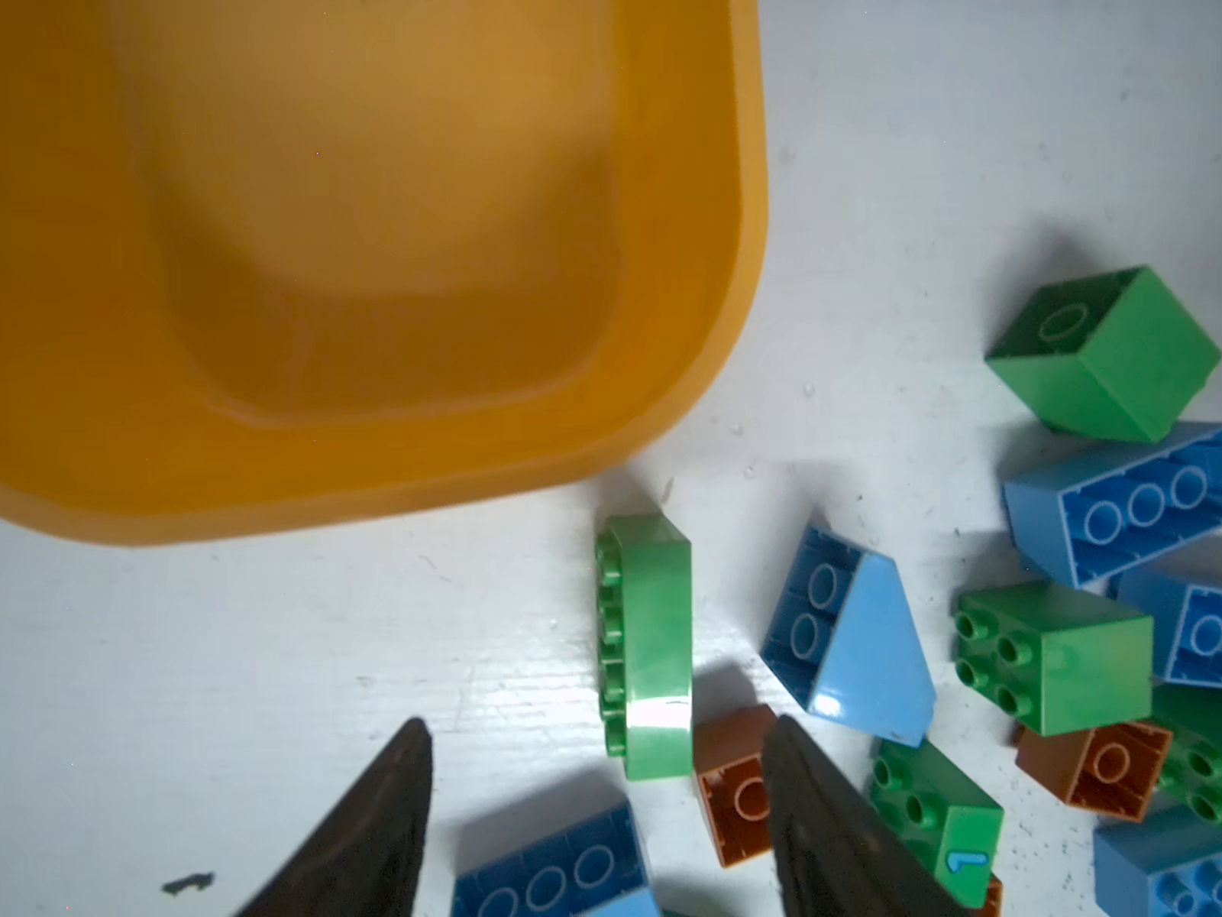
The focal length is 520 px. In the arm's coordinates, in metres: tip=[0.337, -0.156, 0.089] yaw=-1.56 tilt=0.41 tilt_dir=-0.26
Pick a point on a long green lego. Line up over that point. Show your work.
Long green lego: pixel (641, 545)
Spot straight below the gripper: (562, 596)
Offset right in the image ≈ 0.019 m
Offset up in the image ≈ 0.023 m
Image right, in the arm's axes = (cos(yaw), sin(yaw)) = (cos(-1.56), sin(-1.56)) = (0.011, -1.000)
Image up, in the arm's axes = (-sin(yaw), cos(yaw)) = (1.000, 0.011)
Move = offset right × image right + offset up × image up = 0.019 × (0.011, -1.000) + 0.023 × (1.000, 0.011) = (0.023, -0.019) m
Goal = tip + move = (0.337, -0.156) + (0.023, -0.019) = (0.360, -0.175) m
Distance to move = √(0.023² + (-0.019)²) = 0.030 m
Already lined up (within 0.02 m)? 0.030 ≥ 0.02, so no
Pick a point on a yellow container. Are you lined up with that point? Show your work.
Yellow container: pixel (289, 262)
Spot straight below the gripper: (562, 596)
Offset right in the image ≈ -0.078 m
Offset up in the image ≈ 0.096 m
Image right, in the arm's axes = (cos(yaw), sin(yaw)) = (cos(-1.56), sin(-1.56)) = (0.011, -1.000)
Image up, in the arm's axes = (-sin(yaw), cos(yaw)) = (1.000, 0.011)
Move = offset right × image right + offset up × image up = -0.078 × (0.011, -1.000) + 0.096 × (1.000, 0.011) = (0.095, 0.079) m
Goal = tip + move = (0.337, -0.156) + (0.095, 0.079) = (0.432, -0.077) m
Distance to move = √(0.095² + 0.079²) = 0.124 m
Lined up (within 0.02 m)? 0.124 ≥ 0.02, so no
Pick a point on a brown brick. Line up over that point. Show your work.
Brown brick: pixel (1099, 769)
Spot straight below the gripper: (562, 596)
Offset right in the image ≈ 0.185 m
Offset up in the image ≈ -0.059 m
Image right, in the arm's axes = (cos(yaw), sin(yaw)) = (cos(-1.56), sin(-1.56)) = (0.011, -1.000)
Image up, in the arm's axes = (-sin(yaw), cos(yaw)) = (1.000, 0.011)
Move = offset right × image right + offset up × image up = 0.185 × (0.011, -1.000) + (-0.059) × (1.000, 0.011) = (-0.057, -0.186) m
Goal = tip + move = (0.337, -0.156) + (-0.057, -0.186) = (0.280, -0.342) m
Distance to move = √((-0.057)² + (-0.186)²) = 0.195 m
Already lined up (within 0.02 m)? 0.195 ≥ 0.02, so no
